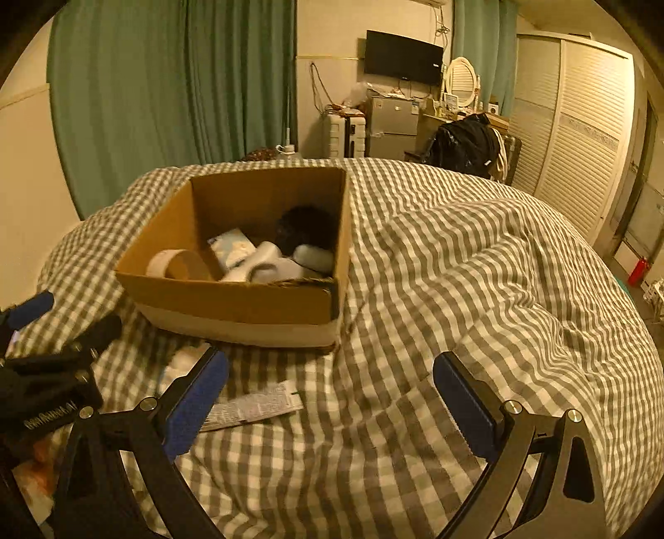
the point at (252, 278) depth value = 22.1 cm
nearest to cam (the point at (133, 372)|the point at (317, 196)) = the point at (133, 372)
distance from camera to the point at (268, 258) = 29.1 cm
